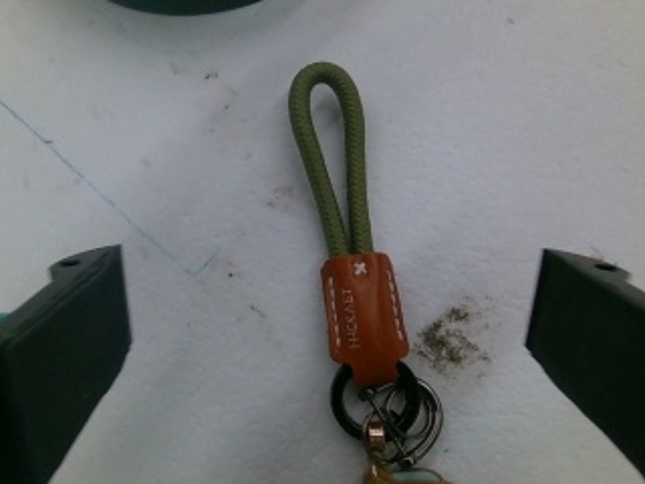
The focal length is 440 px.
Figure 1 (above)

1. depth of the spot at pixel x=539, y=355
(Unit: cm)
Around 10 cm.
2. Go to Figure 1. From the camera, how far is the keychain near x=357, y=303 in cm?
Approximately 13 cm.
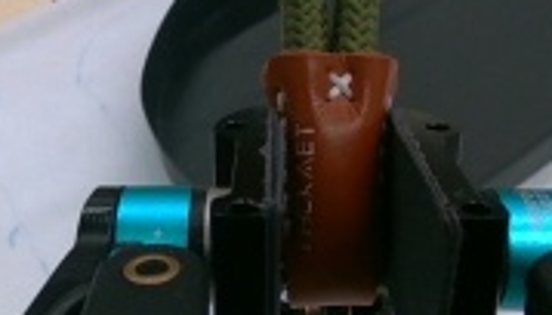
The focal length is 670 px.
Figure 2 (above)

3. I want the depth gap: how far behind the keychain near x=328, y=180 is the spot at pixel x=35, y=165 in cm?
The spot at pixel x=35, y=165 sits 19 cm further back.
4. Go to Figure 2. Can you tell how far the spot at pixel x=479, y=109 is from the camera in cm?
Roughly 28 cm from the viewpoint.
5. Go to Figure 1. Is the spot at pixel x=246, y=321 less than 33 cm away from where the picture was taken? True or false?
true
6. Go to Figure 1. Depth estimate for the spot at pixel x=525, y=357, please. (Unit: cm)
The spot at pixel x=525, y=357 sits about 14 cm away.
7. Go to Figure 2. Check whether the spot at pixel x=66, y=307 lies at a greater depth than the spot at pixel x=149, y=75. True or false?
false
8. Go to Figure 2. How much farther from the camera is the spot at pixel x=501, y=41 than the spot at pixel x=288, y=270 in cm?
The spot at pixel x=501, y=41 is farther by 21 cm.
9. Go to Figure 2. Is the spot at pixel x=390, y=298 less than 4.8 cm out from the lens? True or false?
false
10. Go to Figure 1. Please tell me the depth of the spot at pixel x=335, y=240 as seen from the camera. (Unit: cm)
The depth is 14 cm.
